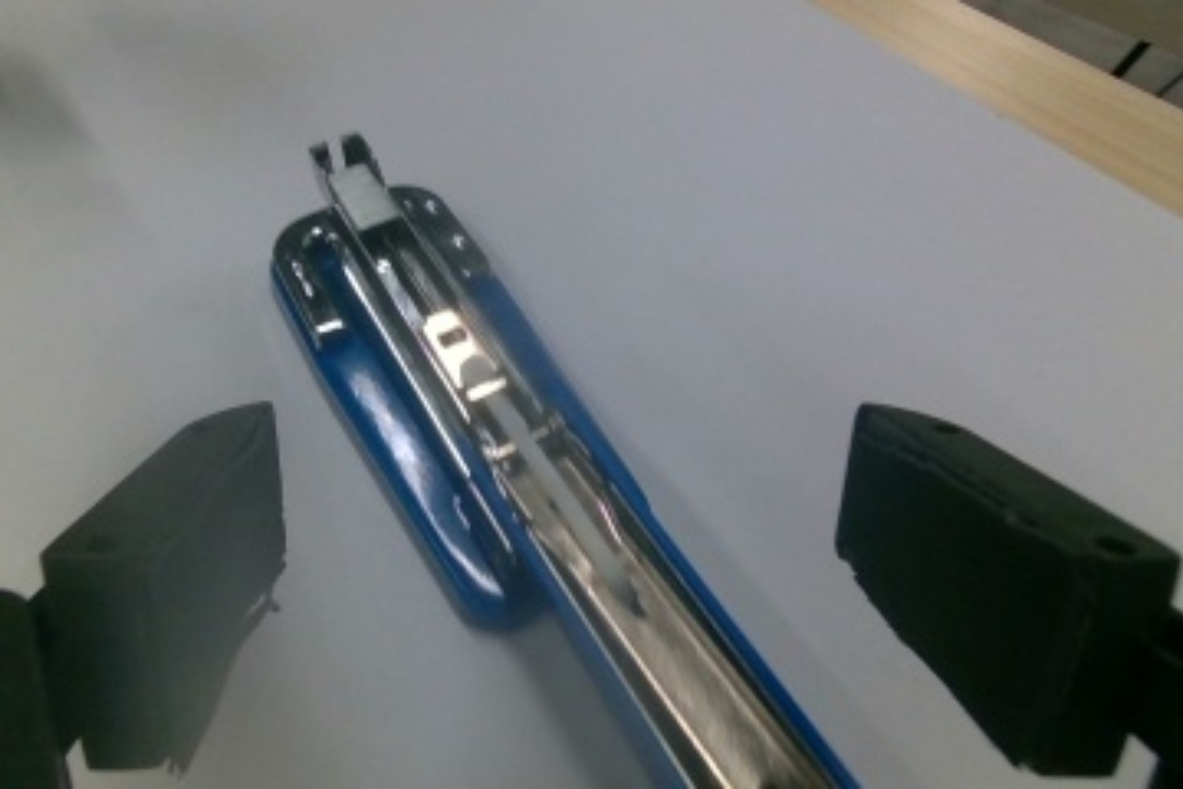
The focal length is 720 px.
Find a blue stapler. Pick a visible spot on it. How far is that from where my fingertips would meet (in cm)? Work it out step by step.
Where the fingertips would meet: pixel (551, 435), depth ≈ 11.2 cm
Blue stapler: pixel (494, 458), depth ≈ 14.6 cm
Ahead = object depth − fingertip depth = 14.6 − 11.2 = 3.4 cm
Right of the fingertips ≈ -0.9 cm
Down from the fingertips ≈ 0.7 cm
Total distance = √(ahead² + right² + down²) = √(3.4² + (-0.9)² + 0.7²) = 3.6 cm
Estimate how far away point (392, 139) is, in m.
0.259
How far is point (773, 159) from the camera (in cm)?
24.8
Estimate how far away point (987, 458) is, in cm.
7.9
